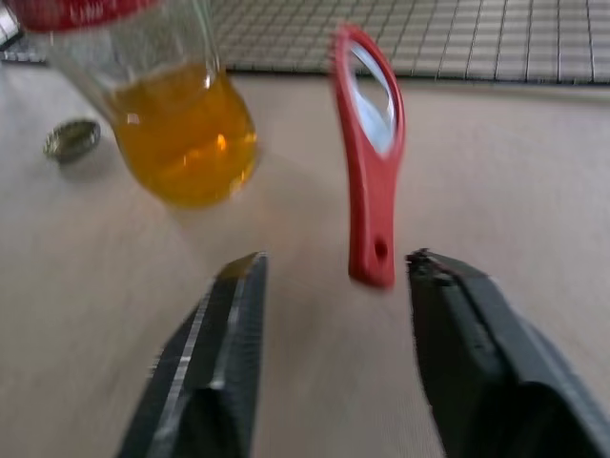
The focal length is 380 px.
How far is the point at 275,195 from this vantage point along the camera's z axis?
161 mm

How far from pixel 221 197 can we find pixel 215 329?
10.0 cm

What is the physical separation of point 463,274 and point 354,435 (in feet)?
0.16

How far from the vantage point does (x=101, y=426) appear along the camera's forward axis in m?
0.11

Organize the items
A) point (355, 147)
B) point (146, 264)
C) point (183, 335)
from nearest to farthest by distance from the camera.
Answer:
point (183, 335)
point (355, 147)
point (146, 264)

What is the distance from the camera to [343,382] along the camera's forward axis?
0.324 ft

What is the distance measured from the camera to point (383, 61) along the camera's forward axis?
14.9 cm

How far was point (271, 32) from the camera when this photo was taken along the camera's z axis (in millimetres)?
241

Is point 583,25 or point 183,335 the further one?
point 583,25

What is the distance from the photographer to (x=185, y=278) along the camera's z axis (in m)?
0.14

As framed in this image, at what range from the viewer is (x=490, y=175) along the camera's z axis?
14.3cm

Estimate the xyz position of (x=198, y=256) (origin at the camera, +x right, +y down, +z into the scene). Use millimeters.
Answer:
(-40, 11, 149)

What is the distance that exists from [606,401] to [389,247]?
0.222 feet

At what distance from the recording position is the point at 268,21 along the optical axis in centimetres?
25.1

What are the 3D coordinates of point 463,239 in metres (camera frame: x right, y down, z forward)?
(0.056, 0.004, 0.127)

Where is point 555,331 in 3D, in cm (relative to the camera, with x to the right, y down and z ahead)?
(7.3, 3.0, 10.5)

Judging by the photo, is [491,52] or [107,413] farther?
[491,52]

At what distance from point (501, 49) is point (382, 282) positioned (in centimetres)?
16.1

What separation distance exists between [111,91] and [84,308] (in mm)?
82

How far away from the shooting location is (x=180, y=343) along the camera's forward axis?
0.215ft

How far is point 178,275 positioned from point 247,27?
0.19 m

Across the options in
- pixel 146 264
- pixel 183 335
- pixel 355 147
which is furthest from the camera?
pixel 146 264

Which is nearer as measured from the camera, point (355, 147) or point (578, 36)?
point (355, 147)
